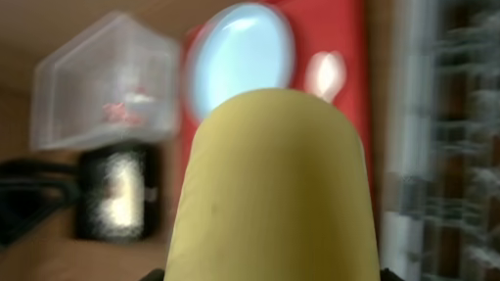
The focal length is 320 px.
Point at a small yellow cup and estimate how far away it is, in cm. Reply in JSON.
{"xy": [274, 218], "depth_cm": 8.2}
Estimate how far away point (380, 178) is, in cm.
33.8
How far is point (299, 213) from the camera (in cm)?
8.4
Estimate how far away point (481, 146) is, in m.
0.280
